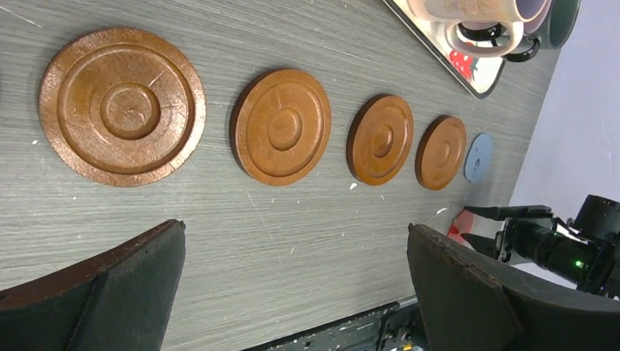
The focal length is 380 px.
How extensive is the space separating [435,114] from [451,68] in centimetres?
6.3

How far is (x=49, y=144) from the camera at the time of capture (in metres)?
0.240

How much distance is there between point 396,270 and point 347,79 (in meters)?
0.318

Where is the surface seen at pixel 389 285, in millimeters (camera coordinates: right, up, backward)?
(121, -169, -579)

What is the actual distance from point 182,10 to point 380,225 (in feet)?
1.183

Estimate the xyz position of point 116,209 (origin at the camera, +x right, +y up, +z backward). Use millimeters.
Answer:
(-146, -26, -281)

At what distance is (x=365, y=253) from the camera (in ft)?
1.678

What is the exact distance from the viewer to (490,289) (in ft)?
0.274

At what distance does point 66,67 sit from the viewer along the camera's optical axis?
22.7 centimetres

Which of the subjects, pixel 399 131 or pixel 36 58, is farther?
pixel 399 131

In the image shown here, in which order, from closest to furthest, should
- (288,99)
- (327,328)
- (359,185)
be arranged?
(288,99), (359,185), (327,328)

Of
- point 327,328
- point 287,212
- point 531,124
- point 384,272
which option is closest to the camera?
point 287,212

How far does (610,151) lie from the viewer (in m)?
0.697

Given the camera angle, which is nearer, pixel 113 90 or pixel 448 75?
pixel 113 90

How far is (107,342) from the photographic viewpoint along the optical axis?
0.087 meters

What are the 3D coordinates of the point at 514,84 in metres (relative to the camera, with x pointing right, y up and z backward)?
(0.353, 0.157, -0.656)

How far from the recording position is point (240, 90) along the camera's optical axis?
319mm

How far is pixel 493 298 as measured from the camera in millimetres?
82

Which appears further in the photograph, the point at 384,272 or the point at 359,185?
the point at 384,272

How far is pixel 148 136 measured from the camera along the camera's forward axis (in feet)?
0.896

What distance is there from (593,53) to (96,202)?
86.3 cm

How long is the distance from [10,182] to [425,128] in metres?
0.455

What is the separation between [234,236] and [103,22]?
20.7cm
